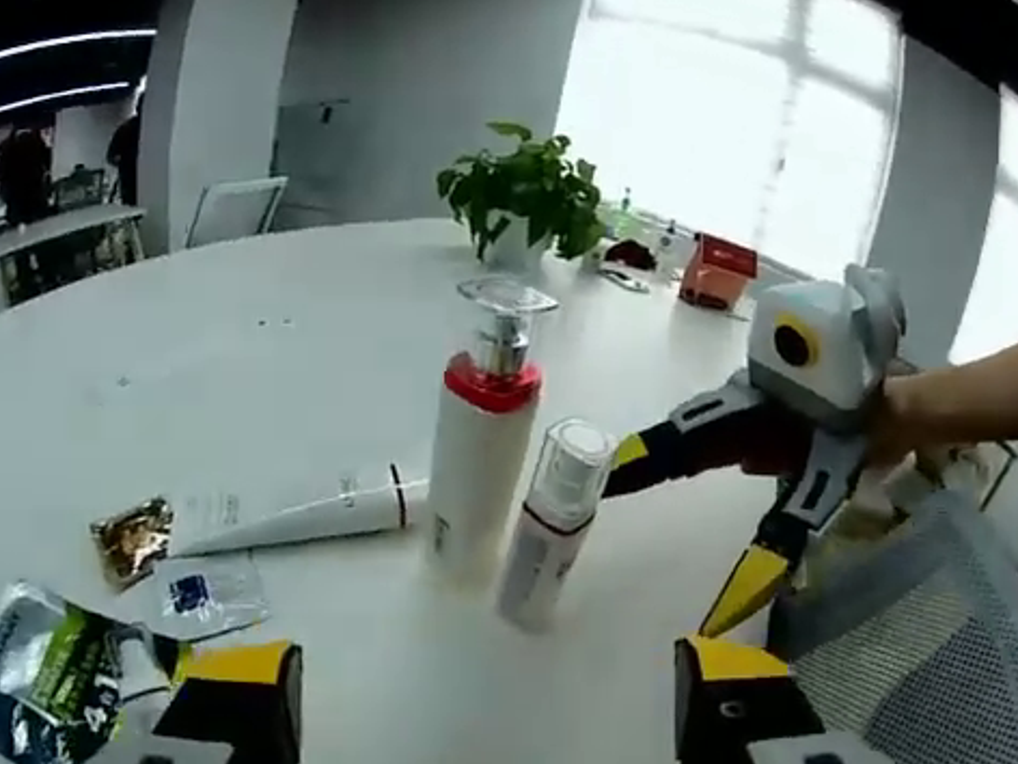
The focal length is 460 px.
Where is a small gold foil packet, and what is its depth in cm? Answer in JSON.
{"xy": [132, 538], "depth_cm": 22.5}
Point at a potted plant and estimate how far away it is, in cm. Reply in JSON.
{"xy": [527, 201], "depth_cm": 83.4}
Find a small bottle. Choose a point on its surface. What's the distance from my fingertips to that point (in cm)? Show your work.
Where the fingertips would meet: at (482, 616), depth ≈ 12.4 cm
Small bottle: at (579, 452), depth ≈ 18.5 cm
Forward = object depth - fingertip depth = 18.5 - 12.4 = 6.1 cm
Right of the fingertips ≈ 3.8 cm
Down from the fingertips ≈ -4.5 cm
Distance = √(forward² + right² + down²) = √(6.1² + 3.8² + (-4.5)²) = 8.5 cm
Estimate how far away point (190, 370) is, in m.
0.41
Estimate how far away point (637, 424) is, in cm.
47.3
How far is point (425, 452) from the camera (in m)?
0.37
